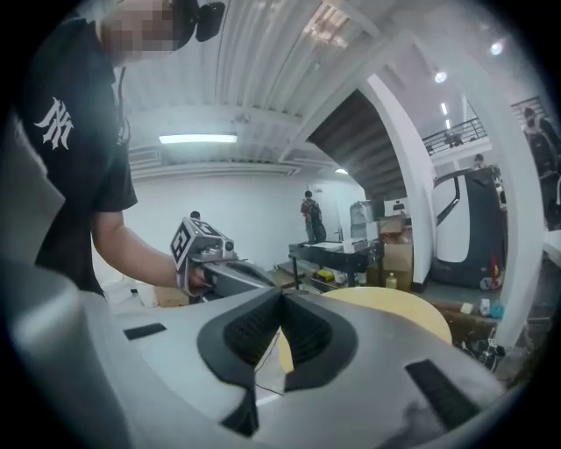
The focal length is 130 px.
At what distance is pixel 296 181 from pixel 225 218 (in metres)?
2.259

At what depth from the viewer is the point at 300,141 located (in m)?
2.305

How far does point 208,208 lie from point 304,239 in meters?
2.619

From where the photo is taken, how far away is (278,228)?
3.424 m

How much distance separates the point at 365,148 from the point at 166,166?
3.934 meters

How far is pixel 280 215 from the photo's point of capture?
349.2 centimetres

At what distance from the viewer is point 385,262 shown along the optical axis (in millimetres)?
1127

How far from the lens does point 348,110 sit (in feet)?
5.053

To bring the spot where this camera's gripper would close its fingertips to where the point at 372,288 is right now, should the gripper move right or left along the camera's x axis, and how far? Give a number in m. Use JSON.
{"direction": "right", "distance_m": 0.492}

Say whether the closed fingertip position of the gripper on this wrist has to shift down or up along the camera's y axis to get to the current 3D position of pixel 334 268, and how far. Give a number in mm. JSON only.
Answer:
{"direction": "down", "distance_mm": 324}

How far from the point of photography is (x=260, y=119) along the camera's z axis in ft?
5.593

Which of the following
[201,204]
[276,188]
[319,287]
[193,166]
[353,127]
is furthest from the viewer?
[276,188]

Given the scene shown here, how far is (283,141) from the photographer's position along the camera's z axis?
258.4cm

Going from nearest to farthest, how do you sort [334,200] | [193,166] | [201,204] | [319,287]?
[319,287]
[193,166]
[201,204]
[334,200]

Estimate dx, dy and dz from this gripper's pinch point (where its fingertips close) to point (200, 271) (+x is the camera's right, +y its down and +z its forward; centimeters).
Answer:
(-11.0, 1.8, 6.7)

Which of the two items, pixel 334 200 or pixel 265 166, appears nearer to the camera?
pixel 265 166

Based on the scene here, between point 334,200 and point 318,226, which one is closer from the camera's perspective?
point 318,226

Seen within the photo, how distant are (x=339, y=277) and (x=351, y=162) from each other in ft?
7.634

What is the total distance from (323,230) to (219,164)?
2.783 meters

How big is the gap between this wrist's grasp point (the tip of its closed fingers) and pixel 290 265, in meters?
3.131

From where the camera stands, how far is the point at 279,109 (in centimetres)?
171.9

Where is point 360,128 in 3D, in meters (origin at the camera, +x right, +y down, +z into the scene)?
(1.336, -1.561, 1.715)

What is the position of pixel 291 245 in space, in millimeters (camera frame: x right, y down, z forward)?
(161, 305, 1765)

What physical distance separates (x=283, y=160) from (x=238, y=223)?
1.796 m

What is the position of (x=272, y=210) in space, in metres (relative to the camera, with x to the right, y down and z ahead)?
(-0.188, -0.321, 3.424)

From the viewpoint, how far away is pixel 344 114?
1620mm
